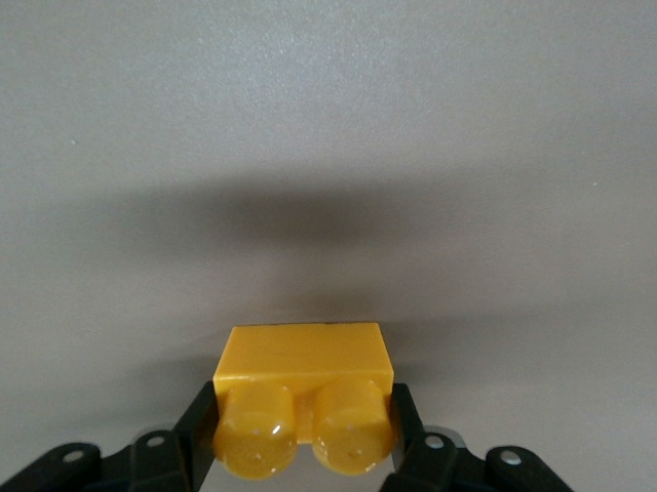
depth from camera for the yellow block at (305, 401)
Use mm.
~137 mm
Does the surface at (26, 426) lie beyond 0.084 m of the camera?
Yes
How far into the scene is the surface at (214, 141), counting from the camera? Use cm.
~14.6 cm
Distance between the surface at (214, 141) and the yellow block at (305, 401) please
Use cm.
~9.9 cm
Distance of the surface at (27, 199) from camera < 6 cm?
No
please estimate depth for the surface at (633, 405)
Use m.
~0.195 m
